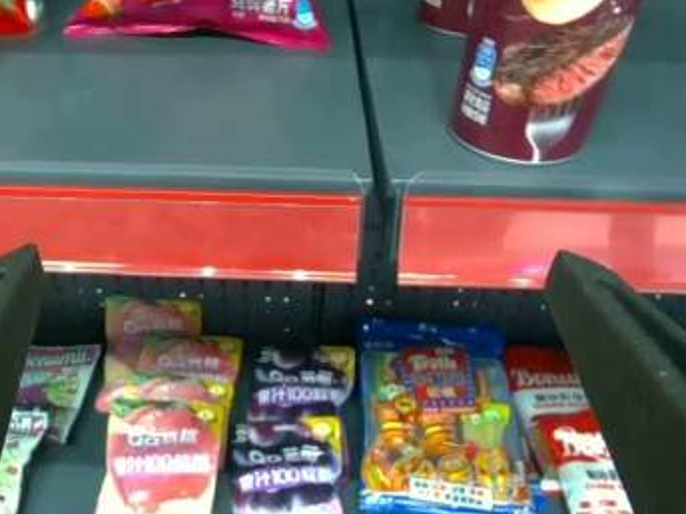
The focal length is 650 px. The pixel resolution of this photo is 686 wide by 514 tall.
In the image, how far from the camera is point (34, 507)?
0.554 m

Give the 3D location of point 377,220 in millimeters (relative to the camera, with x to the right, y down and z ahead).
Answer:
(15, -16, 308)

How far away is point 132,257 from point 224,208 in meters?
0.048

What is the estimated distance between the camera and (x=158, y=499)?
1.787 feet

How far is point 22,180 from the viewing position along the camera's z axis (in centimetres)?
28.1

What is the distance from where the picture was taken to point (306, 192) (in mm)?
292

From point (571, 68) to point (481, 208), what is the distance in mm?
67

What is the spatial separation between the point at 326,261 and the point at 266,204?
0.037 metres

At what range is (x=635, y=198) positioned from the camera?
0.307 metres

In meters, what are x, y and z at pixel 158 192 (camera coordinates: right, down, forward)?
(-0.081, -0.028, 0.285)

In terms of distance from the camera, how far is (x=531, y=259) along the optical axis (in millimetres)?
309

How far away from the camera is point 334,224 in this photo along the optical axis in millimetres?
296

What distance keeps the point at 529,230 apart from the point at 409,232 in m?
0.051

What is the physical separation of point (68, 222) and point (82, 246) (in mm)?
12

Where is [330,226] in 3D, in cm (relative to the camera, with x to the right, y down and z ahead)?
(-0.7, -1.3, 29.6)

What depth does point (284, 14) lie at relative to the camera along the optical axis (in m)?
0.406

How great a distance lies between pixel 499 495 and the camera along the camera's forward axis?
59.4cm
